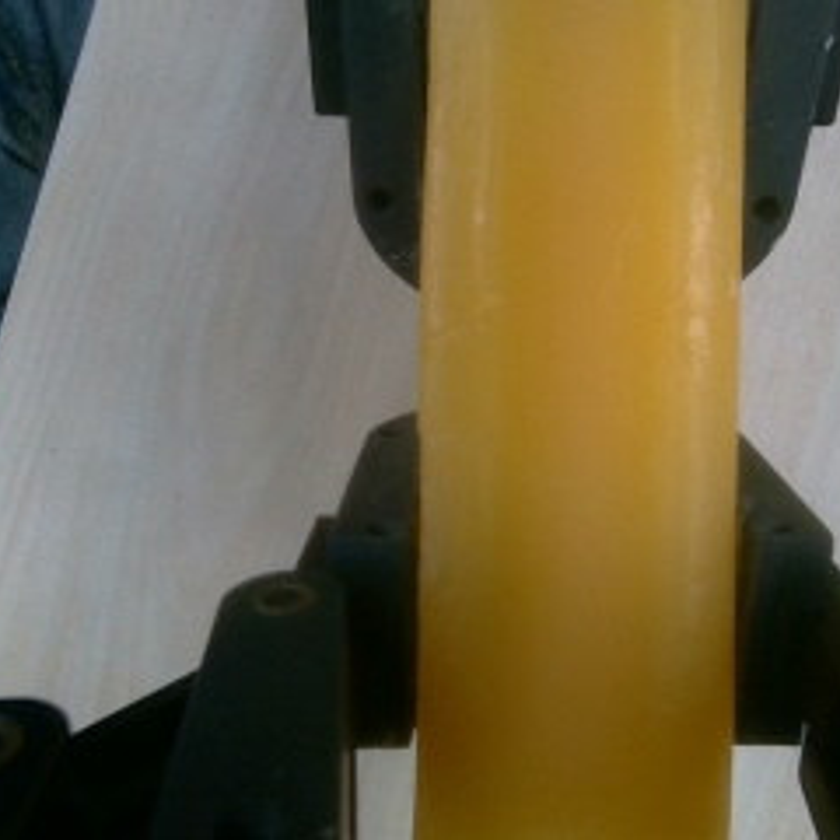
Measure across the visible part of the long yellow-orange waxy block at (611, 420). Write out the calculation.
True span ≈ 3.0 cm
Endpoints: (422, 417), (733, 422)
Span in pixels = √((733 − 422)² + (422 − 417)²) = 311 px
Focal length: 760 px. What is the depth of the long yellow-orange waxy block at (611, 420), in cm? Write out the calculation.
Distance from the camera = focal length × true span ÷ span in pixels = 760 × 3.0 ÷ 311 = 7.3 cm
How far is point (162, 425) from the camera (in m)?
0.183
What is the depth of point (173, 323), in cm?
18.0
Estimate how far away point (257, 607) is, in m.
0.069
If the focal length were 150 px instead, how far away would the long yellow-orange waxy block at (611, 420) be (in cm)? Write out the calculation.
Distance from the camera = focal length × true span ÷ span in pixels = 150 × 3.0 ÷ 311 = 1.4 cm
